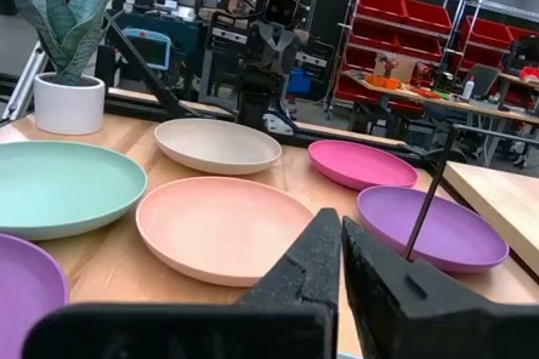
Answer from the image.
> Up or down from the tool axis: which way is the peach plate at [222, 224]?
down
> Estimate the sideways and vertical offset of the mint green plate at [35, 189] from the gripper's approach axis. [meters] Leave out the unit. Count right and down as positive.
[-0.288, 0.125]
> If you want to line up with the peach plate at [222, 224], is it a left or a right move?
left
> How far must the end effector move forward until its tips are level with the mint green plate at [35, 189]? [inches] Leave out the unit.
11.2
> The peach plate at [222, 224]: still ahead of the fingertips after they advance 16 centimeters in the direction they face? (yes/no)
yes
